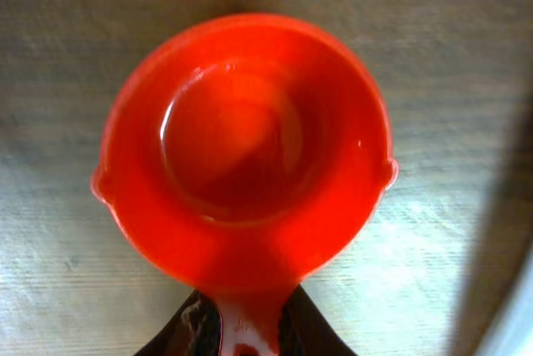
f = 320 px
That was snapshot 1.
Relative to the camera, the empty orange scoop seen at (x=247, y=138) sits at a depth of 8.7 centimeters.
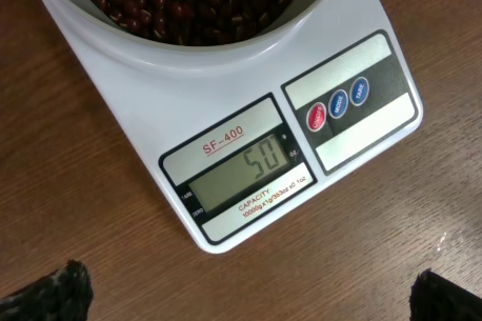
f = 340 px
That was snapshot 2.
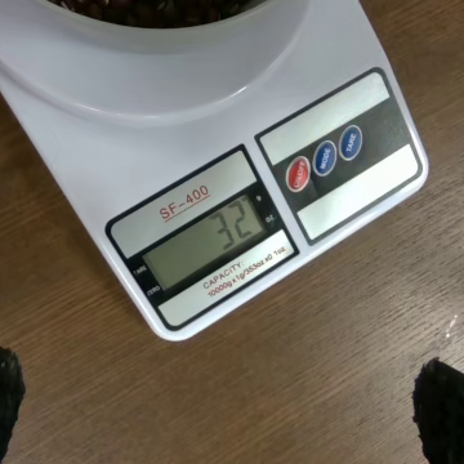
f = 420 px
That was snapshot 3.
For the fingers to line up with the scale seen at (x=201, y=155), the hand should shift 1.0 centimeters to the left.
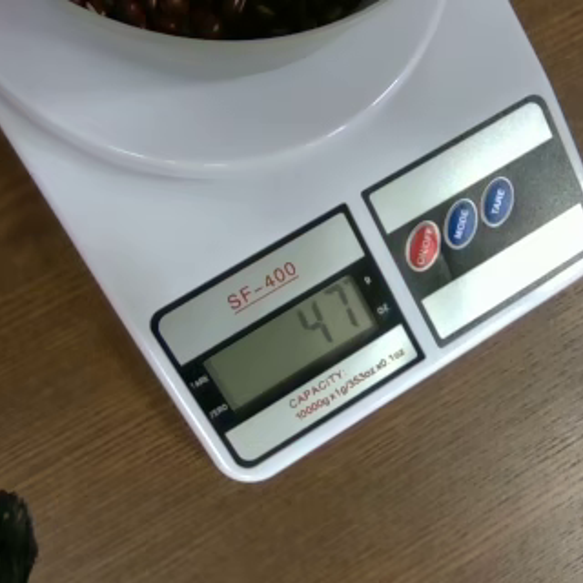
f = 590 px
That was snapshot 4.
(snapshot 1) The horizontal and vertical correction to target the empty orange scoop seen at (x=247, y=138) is 0.2 centimeters to the left and 4.3 centimeters up.
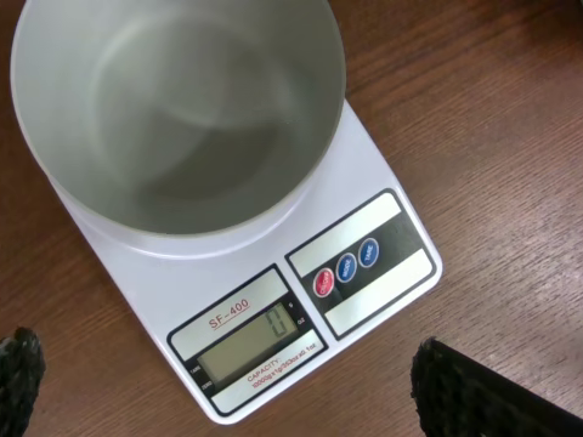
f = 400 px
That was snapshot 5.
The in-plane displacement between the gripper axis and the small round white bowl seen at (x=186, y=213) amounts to 1.9 centimeters to the left and 0.3 centimeters up.
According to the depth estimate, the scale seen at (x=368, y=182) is 20.8 centimeters from the camera.
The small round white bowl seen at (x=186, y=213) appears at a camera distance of 16.2 centimeters.
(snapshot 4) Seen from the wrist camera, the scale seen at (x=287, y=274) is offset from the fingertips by 1.0 centimeters to the left.
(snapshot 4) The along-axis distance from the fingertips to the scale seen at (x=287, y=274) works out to 9.5 centimeters.
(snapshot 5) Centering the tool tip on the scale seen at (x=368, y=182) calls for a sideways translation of 7.1 centimeters to the right.
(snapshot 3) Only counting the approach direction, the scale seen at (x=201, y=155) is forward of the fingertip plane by 10.0 centimeters.
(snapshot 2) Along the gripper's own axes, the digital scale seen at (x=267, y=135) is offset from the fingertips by 0.6 centimeters to the right, 0.8 centimeters up and 9.8 centimeters forward.
